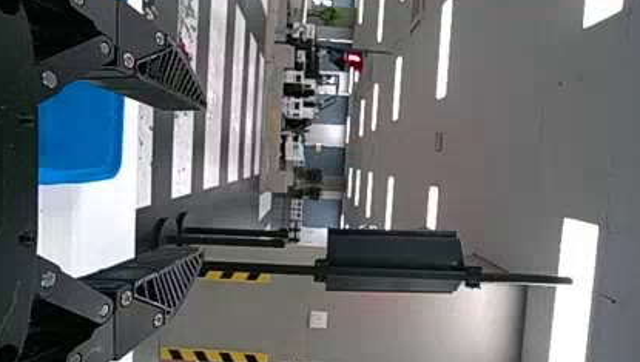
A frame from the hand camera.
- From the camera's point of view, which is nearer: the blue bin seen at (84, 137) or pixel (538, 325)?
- The blue bin seen at (84, 137).
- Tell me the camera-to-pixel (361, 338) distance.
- 2.43 metres.
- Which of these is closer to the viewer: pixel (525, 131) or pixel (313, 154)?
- Pixel (525, 131).
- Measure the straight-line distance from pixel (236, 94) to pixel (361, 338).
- 3.23 metres.
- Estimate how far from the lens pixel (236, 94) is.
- 4.28 metres.
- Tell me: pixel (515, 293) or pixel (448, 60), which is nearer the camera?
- Pixel (515, 293).
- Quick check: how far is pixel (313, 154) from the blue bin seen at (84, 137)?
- 11.98 metres.
